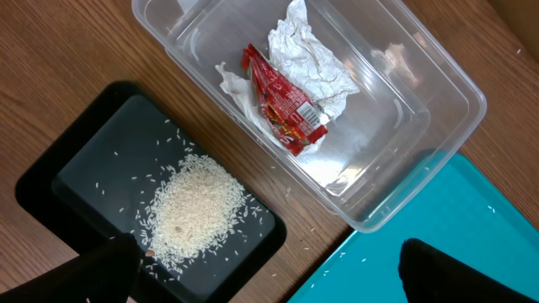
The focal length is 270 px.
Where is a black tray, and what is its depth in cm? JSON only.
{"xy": [120, 126], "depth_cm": 33.9}
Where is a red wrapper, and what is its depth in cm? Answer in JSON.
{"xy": [290, 113], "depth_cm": 31.5}
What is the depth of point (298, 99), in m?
0.321
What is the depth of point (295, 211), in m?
0.364
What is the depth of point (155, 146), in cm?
34.3
